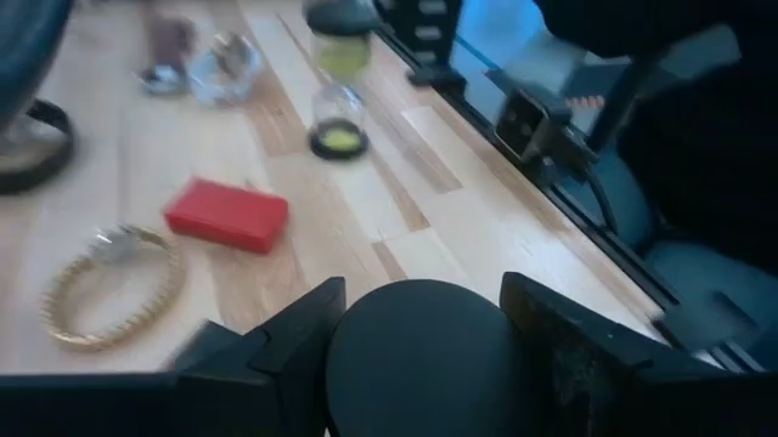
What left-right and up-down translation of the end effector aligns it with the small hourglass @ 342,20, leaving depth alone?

left by 0.040 m, up by 0.089 m

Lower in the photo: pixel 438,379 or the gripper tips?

pixel 438,379

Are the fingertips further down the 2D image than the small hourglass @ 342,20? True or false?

true

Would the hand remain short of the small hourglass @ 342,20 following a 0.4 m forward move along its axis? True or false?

false

